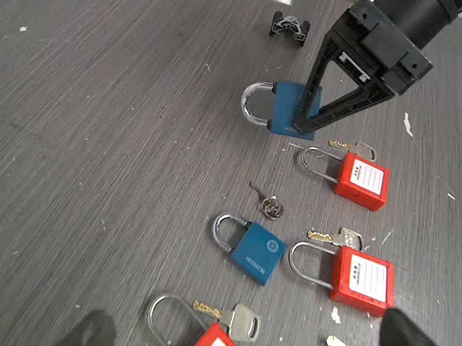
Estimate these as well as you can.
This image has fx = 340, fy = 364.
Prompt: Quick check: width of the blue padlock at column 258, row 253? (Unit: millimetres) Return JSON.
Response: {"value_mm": 36}

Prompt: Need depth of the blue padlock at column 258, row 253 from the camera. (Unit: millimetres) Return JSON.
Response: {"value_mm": 282}

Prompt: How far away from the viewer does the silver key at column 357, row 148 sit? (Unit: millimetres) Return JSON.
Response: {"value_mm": 379}

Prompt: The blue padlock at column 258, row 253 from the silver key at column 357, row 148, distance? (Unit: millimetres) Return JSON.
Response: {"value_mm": 168}

